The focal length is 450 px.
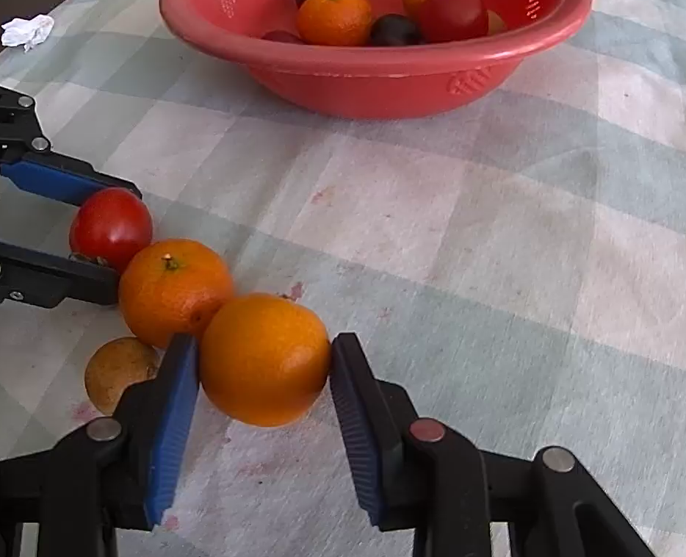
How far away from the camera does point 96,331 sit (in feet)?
0.499

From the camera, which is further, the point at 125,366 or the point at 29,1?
the point at 29,1

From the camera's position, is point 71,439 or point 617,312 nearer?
point 71,439

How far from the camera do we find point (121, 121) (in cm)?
20.7

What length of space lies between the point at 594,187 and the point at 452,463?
13.1 cm

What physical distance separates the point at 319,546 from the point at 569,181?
0.153 metres

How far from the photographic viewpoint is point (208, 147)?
0.189 m

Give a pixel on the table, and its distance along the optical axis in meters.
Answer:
[629, 235], 0.145 meters

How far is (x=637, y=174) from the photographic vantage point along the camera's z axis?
0.157m

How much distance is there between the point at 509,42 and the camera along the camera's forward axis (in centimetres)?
11.7

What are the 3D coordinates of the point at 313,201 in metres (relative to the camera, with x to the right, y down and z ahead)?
(-0.011, -0.029, 0.169)

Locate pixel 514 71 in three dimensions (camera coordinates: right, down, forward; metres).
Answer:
(0.086, -0.095, 0.190)

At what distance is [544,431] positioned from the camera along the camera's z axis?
12.2 cm

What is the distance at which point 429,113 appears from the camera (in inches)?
6.68

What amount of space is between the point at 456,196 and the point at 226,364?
10.2 cm

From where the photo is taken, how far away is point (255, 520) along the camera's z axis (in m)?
0.119

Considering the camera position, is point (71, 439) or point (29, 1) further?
point (29, 1)

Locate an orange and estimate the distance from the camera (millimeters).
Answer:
(265, 360), 109 millimeters

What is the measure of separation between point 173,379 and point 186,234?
0.088 m
